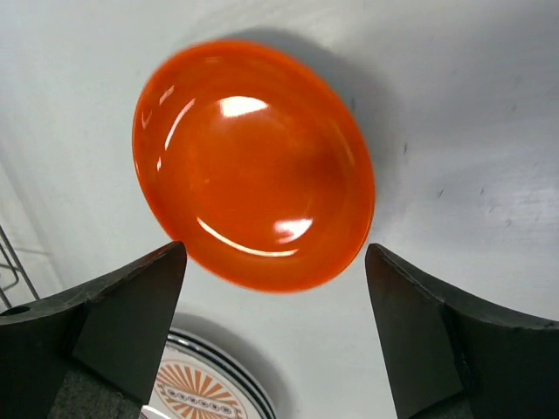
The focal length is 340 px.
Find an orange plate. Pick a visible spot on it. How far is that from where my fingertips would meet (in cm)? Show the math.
Where the fingertips would meet: pixel (273, 251), depth: about 14.9 cm
Orange plate: pixel (255, 172), depth: about 20.6 cm
Forward = object depth - fingertip depth = 20.6 - 14.9 = 5.7 cm
Right of the fingertips: about -1.3 cm
Down from the fingertips: about -4.0 cm
Distance = sqrt(forward^2 + right^2 + down^2) = sqrt(5.7^2 + (-1.3)^2 + (-4.0)^2) = 7.1 cm
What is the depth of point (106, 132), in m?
0.24
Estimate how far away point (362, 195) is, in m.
0.18
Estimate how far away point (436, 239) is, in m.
0.19
